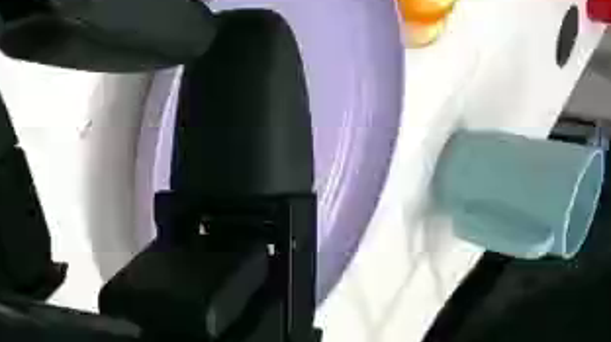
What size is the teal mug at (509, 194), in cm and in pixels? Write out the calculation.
Physical span ~ 11.0 cm
Opposite edges: (434, 185), (595, 206)
Span in pixels = sqrt((595 - 434)**2 + (206 - 185)**2) = 162 px
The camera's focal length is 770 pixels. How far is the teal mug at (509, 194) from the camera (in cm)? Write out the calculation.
Distance = focal length * physical span / span in pixels = 770 * 11.0 / 162 = 52.3 cm
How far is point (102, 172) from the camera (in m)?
0.293
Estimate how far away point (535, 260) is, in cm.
105.1
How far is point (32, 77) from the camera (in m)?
0.255
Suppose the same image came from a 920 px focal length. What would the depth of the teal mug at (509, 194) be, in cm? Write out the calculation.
Distance = focal length * physical span / span in pixels = 920 * 11.0 / 162 = 62.5 cm
